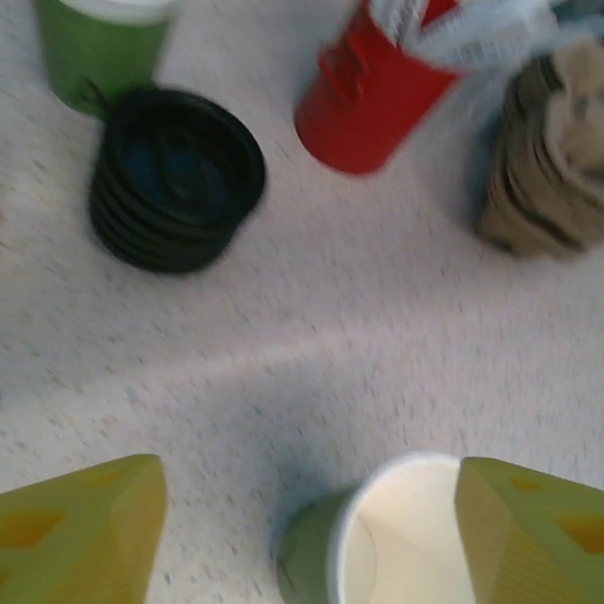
- How far across, left or right, is the paper cup at column 376, row 544 from the jaws?
- It comes to 4.0 cm to the right.
- Quick check: fingertips to the paper cup at column 376, row 544, along the approach axis, how far?
- The paper cup at column 376, row 544: 12.4 cm.
- In the gripper's own frame, where vertically is the paper cup at column 376, row 544 compared with the gripper's line of pointing?
- 18.6 cm down in the tool frame.
